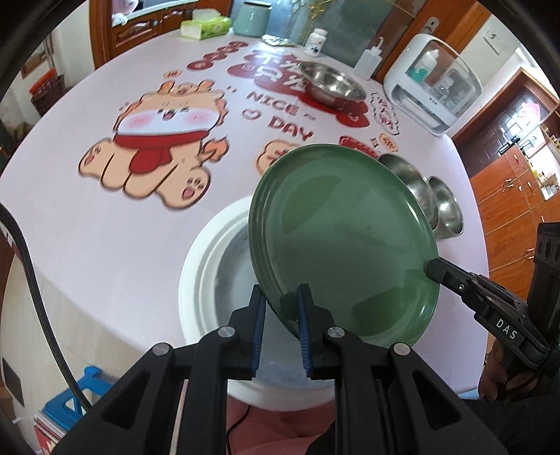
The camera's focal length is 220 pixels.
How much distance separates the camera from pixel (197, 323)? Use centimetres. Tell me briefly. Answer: Depth: 16.2 cm.
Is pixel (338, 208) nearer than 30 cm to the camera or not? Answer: Yes
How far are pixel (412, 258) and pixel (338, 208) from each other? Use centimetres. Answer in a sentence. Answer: My estimate is 8.7 cm.
